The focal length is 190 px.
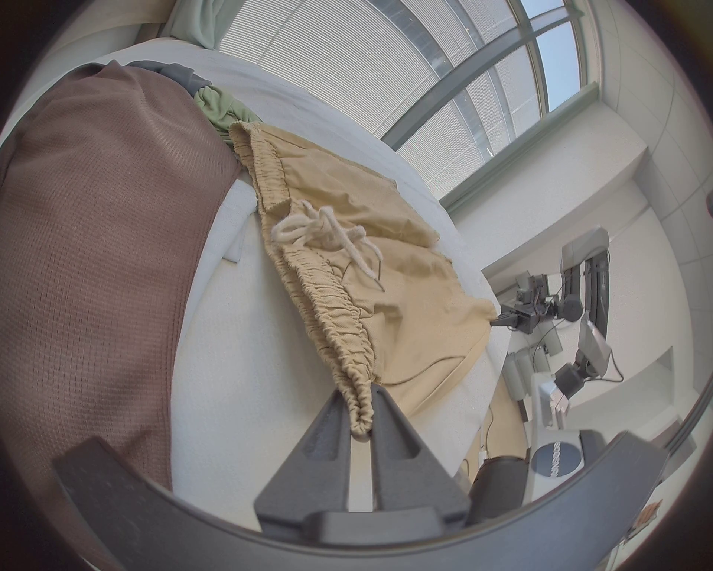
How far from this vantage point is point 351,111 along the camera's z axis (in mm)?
1030

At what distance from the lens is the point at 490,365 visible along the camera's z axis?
404 mm

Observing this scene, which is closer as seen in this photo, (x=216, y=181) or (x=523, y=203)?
(x=216, y=181)

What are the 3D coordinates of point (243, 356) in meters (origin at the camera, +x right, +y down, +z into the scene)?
(-0.070, 0.044, 0.105)

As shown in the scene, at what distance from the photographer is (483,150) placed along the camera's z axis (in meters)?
1.436

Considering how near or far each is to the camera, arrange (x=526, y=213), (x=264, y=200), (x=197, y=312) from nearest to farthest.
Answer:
(x=197, y=312), (x=264, y=200), (x=526, y=213)

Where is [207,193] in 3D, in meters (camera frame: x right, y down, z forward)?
(-0.111, -0.069, 0.112)

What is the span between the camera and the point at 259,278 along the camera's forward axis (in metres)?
0.142

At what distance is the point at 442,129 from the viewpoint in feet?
3.977

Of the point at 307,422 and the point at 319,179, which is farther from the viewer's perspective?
the point at 319,179

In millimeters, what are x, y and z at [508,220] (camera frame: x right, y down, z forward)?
(1538, -665, 1575)

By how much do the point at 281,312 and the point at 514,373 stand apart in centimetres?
272.4

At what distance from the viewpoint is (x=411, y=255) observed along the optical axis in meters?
0.284

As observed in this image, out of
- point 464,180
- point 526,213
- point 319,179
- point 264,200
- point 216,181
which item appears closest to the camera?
point 216,181

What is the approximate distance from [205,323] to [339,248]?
4.33 inches

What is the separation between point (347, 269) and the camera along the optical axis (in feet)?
0.475

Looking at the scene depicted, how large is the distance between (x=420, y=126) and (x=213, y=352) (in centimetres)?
171.0

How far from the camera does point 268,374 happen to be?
0.361 ft

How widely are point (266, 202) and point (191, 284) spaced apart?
0.101 meters

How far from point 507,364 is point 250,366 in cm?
270.1

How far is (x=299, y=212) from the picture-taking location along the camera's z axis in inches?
5.64

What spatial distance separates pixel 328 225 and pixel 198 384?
135 millimetres

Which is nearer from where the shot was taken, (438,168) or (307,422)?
(307,422)
